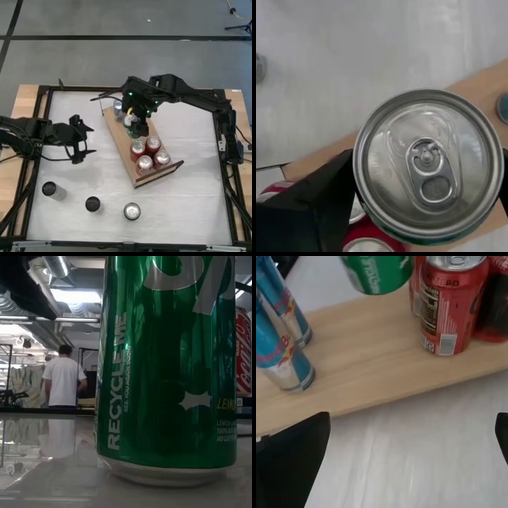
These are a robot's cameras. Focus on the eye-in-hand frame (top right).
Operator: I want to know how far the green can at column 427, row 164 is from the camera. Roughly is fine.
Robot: 9 cm.
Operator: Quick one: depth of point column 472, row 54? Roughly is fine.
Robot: 34 cm.
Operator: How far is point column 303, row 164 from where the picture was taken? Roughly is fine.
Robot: 33 cm.
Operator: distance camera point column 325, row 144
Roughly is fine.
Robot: 38 cm.
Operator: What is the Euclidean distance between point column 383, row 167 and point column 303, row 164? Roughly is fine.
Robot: 27 cm.
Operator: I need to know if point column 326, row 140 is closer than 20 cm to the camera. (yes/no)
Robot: No.
